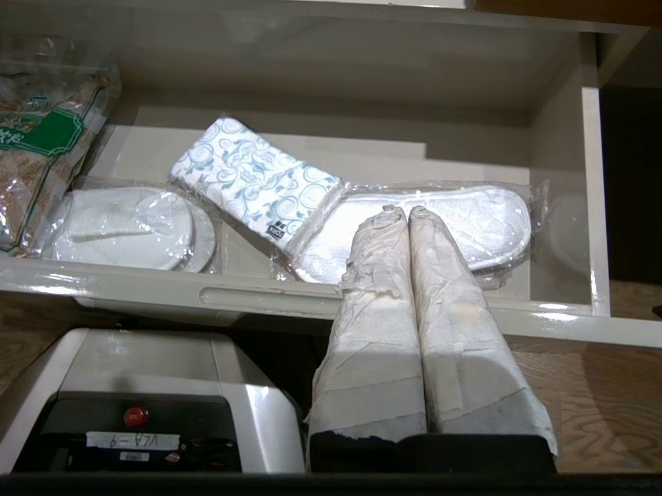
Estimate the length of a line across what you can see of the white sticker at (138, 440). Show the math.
Real span ≈ 12.7 cm
Endpoints: (86, 439), (178, 442)
Apparent span = √((178 - 86)² + (442 - 439)²) = 92 px
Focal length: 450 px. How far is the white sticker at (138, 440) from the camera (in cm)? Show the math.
Depth = focal length · real span / apparent span = 450 · 12.7 / 92 = 62.1 cm
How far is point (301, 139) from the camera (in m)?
0.560
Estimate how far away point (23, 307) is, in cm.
90.9
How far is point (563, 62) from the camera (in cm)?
45.3
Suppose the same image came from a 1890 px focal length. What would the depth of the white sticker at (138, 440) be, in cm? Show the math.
Depth = focal length · real span / apparent span = 1890 · 12.7 / 92 = 260.9 cm
